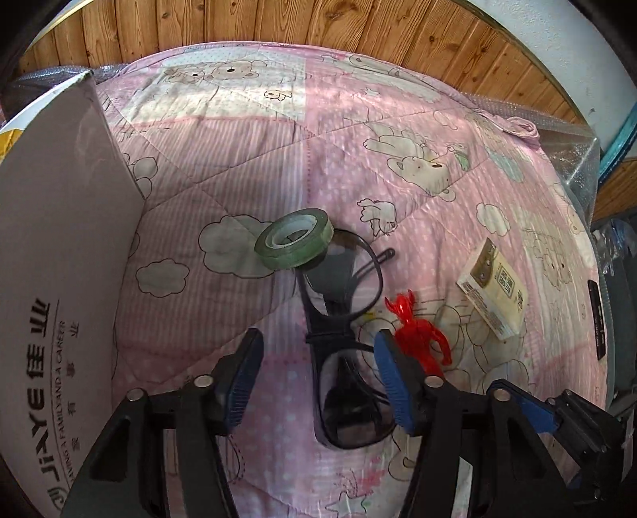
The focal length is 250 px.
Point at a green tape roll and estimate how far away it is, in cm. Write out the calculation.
Pixel: (294, 243)
Edge pixels: (260, 257), (331, 222)
Size in the image = sqrt((331 - 260)^2 + (257 - 222)^2) = 79 px
True size ≈ 4.7 cm
Distance = focal length * true size / size in the image = 250 * 4.7 / 79 = 14.9 cm
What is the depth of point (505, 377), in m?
0.156
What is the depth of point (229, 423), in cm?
6.5
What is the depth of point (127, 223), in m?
0.128
